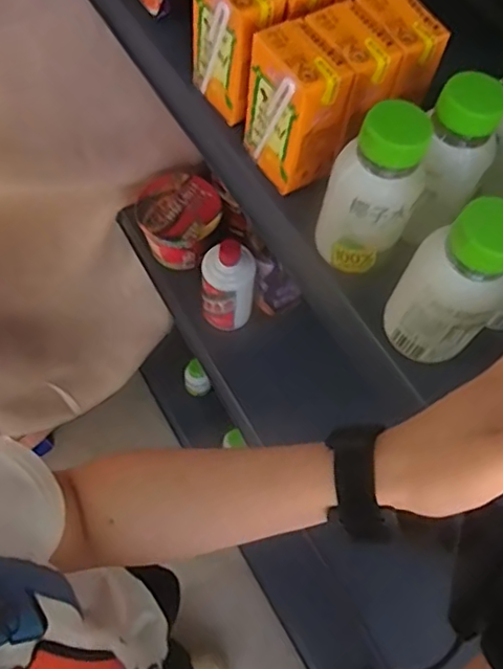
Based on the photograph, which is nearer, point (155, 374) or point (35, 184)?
point (35, 184)

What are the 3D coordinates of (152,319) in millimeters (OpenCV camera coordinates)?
(-218, -33, 1319)

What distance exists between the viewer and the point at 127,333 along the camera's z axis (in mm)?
1291

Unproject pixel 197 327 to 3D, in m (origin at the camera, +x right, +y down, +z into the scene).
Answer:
(-0.105, -0.015, 1.166)

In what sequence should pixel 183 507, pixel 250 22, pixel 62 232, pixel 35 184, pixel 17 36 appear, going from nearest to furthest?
pixel 183 507, pixel 250 22, pixel 17 36, pixel 35 184, pixel 62 232

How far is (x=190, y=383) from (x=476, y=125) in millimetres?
1093

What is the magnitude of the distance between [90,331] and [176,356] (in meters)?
0.247

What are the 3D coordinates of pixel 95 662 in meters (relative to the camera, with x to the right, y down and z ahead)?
(-0.075, 0.157, 0.295)

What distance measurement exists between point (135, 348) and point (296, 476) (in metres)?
1.071

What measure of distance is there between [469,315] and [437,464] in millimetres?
114

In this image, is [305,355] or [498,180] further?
[305,355]

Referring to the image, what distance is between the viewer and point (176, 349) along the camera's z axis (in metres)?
1.397

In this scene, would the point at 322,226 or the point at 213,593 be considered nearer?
the point at 322,226

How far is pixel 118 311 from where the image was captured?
1228 mm

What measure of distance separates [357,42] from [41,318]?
872 mm

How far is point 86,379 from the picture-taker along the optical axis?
129.4 centimetres

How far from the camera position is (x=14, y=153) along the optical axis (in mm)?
826

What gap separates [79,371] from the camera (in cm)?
126.1

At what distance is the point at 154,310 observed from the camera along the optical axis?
4.281ft

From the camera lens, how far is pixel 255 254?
0.906 metres

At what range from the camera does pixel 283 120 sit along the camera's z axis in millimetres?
418

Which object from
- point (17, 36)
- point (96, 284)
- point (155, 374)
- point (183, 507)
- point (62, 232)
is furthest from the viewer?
point (155, 374)

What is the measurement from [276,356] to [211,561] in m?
0.572
